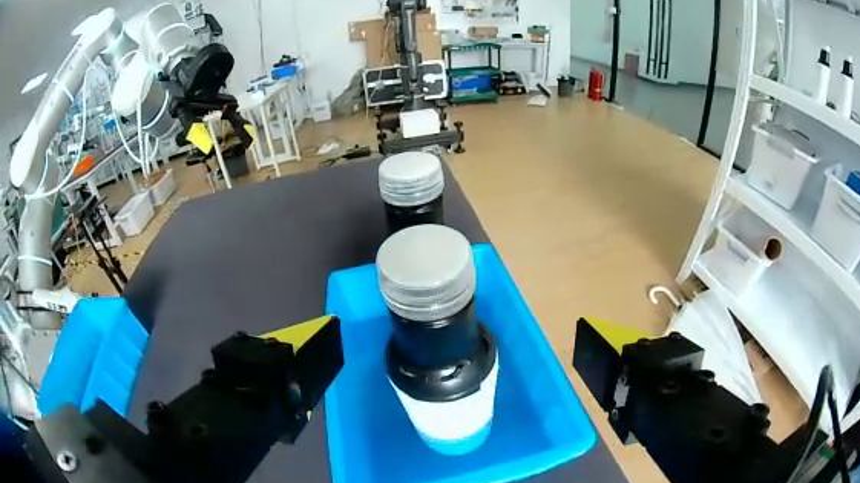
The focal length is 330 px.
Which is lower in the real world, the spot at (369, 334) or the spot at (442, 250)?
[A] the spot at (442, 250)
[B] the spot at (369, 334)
[B]
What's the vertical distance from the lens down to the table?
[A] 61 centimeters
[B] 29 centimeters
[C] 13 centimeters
[B]
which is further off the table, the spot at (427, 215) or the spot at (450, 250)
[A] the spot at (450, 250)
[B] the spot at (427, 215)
[A]
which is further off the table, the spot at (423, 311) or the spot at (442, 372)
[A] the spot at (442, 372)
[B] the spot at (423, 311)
[B]
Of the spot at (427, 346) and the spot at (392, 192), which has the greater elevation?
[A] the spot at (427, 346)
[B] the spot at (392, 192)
[B]
